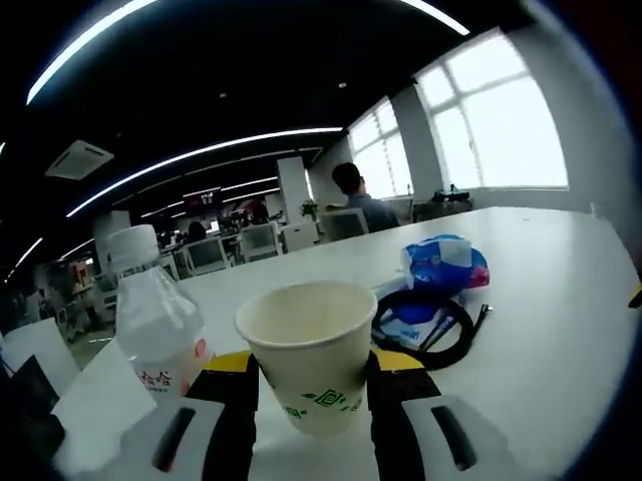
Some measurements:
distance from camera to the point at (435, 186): 280.9 cm
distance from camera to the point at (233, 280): 69.0 cm
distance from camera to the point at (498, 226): 66.4 cm
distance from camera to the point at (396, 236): 87.2 cm
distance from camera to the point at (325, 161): 618.7 cm
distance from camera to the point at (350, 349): 8.1 cm
